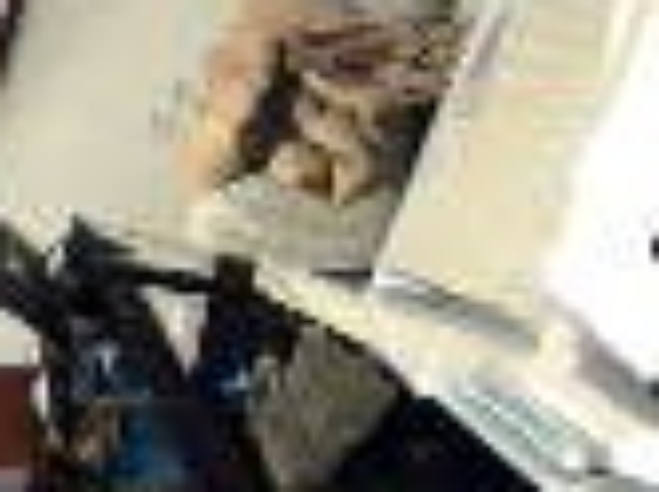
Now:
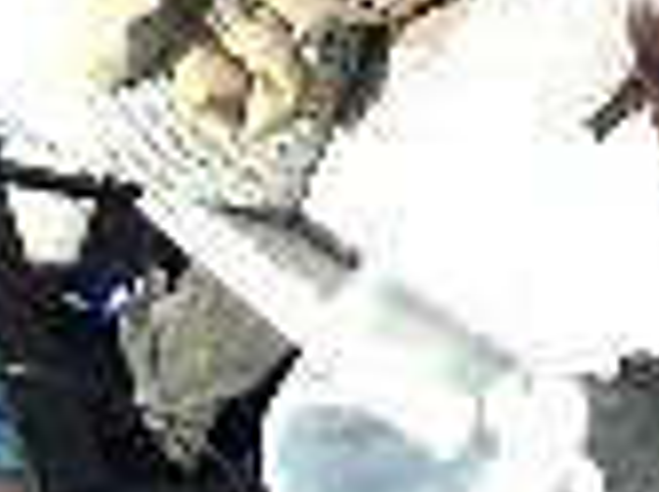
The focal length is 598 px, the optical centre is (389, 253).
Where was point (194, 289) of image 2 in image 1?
[305, 358]
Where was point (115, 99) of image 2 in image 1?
[226, 191]
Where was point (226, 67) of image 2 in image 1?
[311, 153]
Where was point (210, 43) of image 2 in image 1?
[296, 137]
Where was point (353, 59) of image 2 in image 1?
[409, 134]
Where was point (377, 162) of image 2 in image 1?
[442, 214]
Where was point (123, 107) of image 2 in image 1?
[233, 196]
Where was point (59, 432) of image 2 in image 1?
[209, 451]
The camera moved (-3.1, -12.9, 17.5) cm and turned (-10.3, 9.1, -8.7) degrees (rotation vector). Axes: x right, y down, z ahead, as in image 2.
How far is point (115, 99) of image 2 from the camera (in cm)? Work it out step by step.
Same point in image 1: (226, 191)
Lens distortion: too large to triangulate
Estimated depth ~ 74.5 cm
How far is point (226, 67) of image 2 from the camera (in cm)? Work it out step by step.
Same point in image 1: (311, 153)
Lens distortion: too large to triangulate
Estimated depth ~ 76.3 cm
